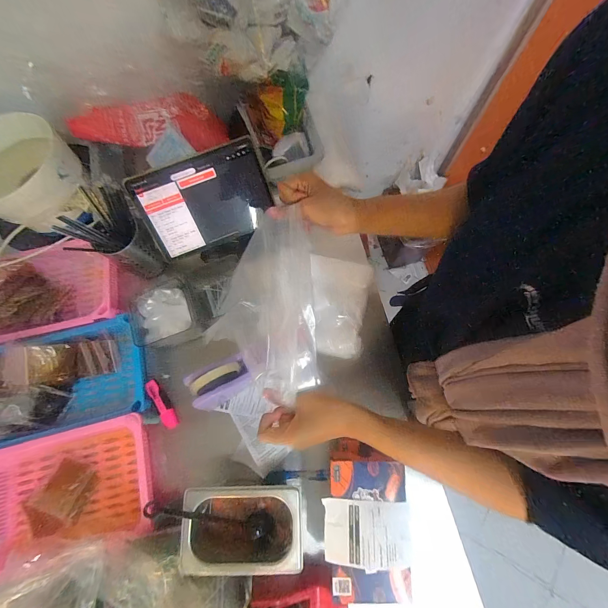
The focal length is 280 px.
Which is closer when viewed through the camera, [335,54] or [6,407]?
[6,407]

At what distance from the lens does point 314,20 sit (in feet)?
1.599

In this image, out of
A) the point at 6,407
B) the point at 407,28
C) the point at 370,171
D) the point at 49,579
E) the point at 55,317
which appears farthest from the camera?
the point at 370,171

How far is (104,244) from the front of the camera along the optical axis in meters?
0.527

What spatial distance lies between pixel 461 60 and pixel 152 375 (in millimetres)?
1080

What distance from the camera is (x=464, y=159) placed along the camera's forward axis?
92.0cm

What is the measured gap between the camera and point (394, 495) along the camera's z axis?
39.9 cm

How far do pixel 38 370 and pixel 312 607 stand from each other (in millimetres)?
601

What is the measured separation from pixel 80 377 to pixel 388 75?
1008mm

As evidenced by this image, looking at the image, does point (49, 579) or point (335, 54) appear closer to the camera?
point (49, 579)

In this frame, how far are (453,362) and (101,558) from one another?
1.685ft

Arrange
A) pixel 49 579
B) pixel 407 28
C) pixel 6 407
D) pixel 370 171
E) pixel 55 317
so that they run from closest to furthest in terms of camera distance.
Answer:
pixel 49 579 < pixel 6 407 < pixel 55 317 < pixel 407 28 < pixel 370 171

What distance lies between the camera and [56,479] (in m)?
0.484

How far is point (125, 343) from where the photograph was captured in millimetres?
563

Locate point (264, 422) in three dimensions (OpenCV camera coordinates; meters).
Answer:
(-0.048, 0.145, 0.340)

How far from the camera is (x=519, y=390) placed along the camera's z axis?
0.205 metres

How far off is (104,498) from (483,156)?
124.9 cm

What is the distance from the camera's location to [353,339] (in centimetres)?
55.6

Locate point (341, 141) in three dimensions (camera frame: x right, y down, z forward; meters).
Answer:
(0.121, -0.523, 0.899)

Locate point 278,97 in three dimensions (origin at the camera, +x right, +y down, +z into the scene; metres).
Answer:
(-0.050, -0.408, 0.551)

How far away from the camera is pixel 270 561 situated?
1.298ft

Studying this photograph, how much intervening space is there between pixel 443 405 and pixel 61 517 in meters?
0.642

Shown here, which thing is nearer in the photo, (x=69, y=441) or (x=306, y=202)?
(x=306, y=202)
